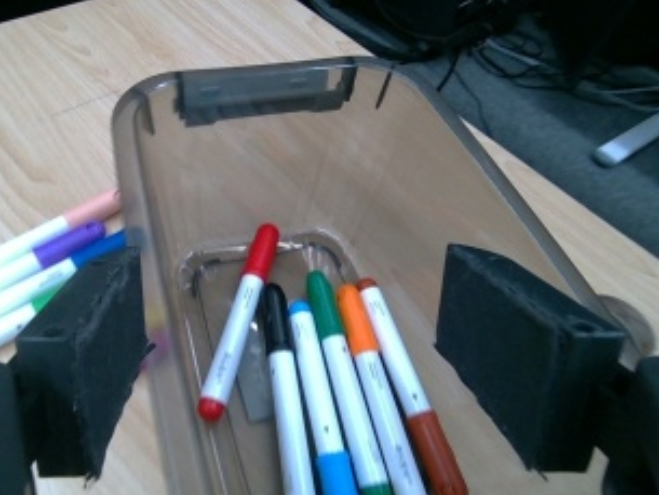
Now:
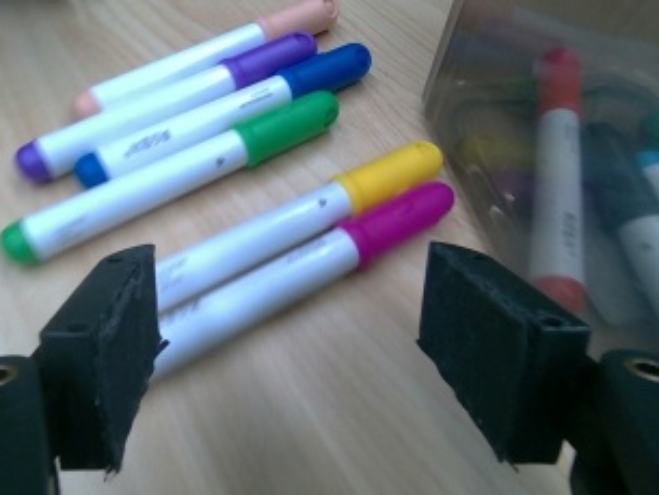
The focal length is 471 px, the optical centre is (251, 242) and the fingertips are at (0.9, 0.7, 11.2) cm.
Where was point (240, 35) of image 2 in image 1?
[51, 227]
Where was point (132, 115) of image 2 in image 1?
out of view
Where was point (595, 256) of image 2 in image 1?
[257, 374]
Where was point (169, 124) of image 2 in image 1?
out of view
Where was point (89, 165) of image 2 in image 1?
out of view
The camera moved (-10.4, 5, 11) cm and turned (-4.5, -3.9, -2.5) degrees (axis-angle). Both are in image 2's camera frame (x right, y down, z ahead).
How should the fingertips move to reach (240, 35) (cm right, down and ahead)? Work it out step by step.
Same point in image 1: (51, 227)
Lens distortion: small
Corrected for the turn = (51, 227) rotated by (4.5, 3.9, 2.5) degrees = (88, 183)
Parallax in x = 88 - 240 = -152 px
Pixels from centre = 88 - 251 = -163 px
Depth = (focal length * move right - pixels from centre * move ahead) / parallax = (471 * (-10.4) - (-163) * 11) / (-152) = (-4898.4 - (-1793)) / (-152) = -3105.4 / (-152) = 20.4 cm
Right of the camera = (x - centre x) * depth / focal length = (240 - 251) * 20.4 / 471 = -0.5 cm
Down from the camera = (y - centre y) * depth / focal length = (35 - 242) * 20.4 / 471 = -9.0 cm
From the fingertips = (right, down, depth) - fingertips = (-0.5, -9.0, 20.4) - (0.9, 0.7, 11.2) = (-1.4, -9.7, 9.2) cm
Between the fingers? no
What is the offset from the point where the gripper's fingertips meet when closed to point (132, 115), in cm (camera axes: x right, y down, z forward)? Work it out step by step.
Same point in image 1: out of view, so can't triangulate
Depth ≈ 17.7 cm
Right of the camera = (x - centre x) * depth / focal length = (132 - 251) * 17.7 / 471 = -4.5 cm
Down from the camera = (y - centre y) * depth / focal length = (115 - 242) * 17.7 / 471 = -4.8 cm
From the fingertips = (right, down, depth) - fingertips = (-4.5, -4.8, 17.7) - (0.9, 0.7, 11.2) = (-5.4, -5.5, 6.5) cm
Between the fingers? no
